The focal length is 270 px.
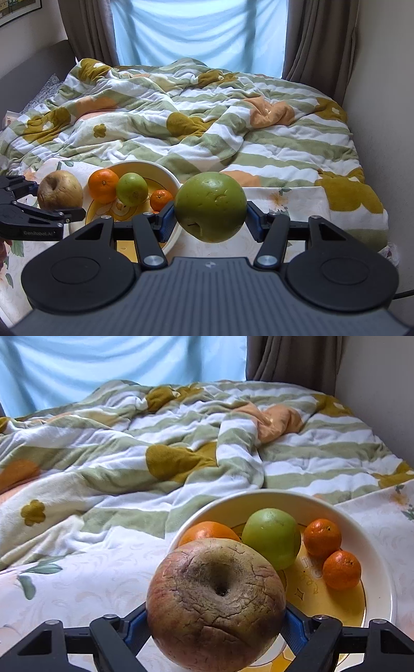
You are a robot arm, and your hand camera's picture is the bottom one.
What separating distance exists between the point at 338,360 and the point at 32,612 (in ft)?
4.658

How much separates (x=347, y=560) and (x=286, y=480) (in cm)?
43.4

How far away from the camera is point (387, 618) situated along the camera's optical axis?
0.160 m

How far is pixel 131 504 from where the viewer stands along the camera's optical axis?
1.871ft

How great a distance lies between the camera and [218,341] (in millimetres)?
1179

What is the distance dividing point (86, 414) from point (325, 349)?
1098 mm

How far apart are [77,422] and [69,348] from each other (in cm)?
66.5

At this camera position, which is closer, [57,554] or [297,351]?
[57,554]

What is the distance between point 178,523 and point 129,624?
14.12 inches

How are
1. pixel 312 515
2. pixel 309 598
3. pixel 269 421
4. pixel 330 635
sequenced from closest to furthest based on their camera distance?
pixel 330 635, pixel 309 598, pixel 312 515, pixel 269 421

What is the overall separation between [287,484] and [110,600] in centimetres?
48.5

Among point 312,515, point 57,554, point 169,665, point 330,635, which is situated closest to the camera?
point 330,635

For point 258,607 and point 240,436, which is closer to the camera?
point 258,607

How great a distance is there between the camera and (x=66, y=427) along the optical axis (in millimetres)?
692

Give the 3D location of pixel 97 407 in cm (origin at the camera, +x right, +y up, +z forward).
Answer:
(-39.5, 36.5, 87.1)

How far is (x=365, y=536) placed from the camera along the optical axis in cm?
21.6

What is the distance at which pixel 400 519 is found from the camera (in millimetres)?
278

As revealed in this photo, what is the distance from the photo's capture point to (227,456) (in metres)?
0.574

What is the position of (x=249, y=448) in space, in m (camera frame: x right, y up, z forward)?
(0.103, 0.137, 0.641)

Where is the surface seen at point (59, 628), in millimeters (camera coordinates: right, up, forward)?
(-55, -44, 79)

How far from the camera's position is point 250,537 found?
0.209 metres

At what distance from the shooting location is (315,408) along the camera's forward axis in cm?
88.3

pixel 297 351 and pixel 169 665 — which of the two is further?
pixel 297 351
